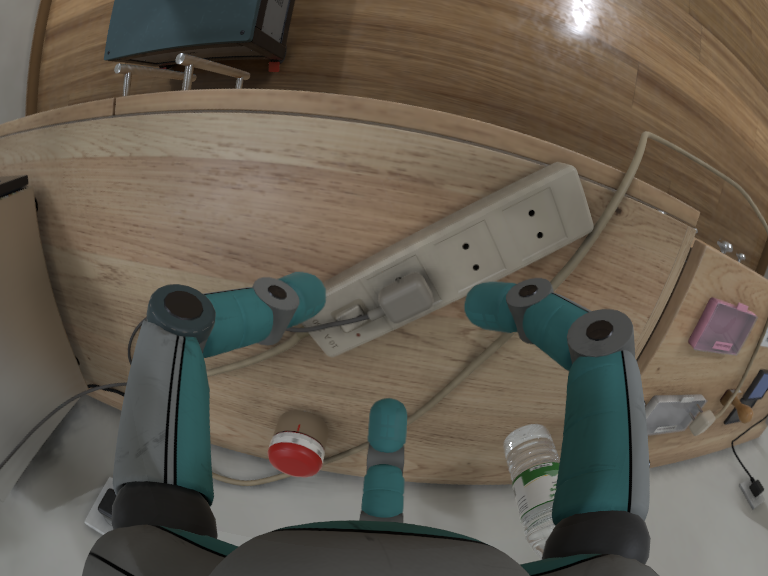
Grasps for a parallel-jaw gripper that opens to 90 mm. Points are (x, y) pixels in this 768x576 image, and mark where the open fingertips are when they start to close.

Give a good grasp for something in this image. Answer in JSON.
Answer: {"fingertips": [[264, 432], [334, 452]]}

